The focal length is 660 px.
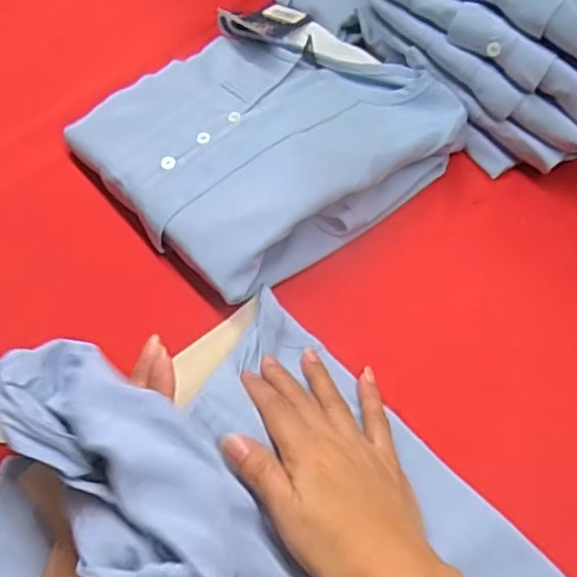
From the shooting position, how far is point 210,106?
53.3cm

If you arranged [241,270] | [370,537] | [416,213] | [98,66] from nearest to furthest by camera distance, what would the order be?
[370,537] < [241,270] < [416,213] < [98,66]

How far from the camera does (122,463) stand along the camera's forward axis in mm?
323

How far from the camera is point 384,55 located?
59.5 cm

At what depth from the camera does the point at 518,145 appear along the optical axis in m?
0.530

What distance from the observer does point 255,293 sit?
471 millimetres

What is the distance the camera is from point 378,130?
1.678 ft

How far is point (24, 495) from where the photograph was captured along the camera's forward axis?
1.315 feet

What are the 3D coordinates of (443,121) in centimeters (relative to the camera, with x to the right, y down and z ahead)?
(12.3, -13.3, 52.8)

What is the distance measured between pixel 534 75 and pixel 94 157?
13.30 inches

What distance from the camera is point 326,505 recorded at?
1.156 ft

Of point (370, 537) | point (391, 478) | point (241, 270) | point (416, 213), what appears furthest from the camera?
point (416, 213)

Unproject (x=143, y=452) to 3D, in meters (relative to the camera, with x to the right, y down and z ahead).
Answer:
(-0.072, 0.081, 0.328)

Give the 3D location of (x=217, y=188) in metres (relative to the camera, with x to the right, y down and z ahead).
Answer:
(-0.052, -0.074, 0.488)

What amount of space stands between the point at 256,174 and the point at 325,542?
26.6 cm

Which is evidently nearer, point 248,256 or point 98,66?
point 248,256

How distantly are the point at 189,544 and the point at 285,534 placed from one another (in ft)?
0.178

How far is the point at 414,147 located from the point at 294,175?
9.8 cm

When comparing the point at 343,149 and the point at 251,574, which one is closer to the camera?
the point at 251,574

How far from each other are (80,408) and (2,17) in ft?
1.612

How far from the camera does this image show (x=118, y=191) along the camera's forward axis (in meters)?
0.504

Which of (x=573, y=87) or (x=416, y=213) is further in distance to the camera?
(x=416, y=213)

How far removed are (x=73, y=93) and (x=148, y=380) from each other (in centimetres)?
36.1
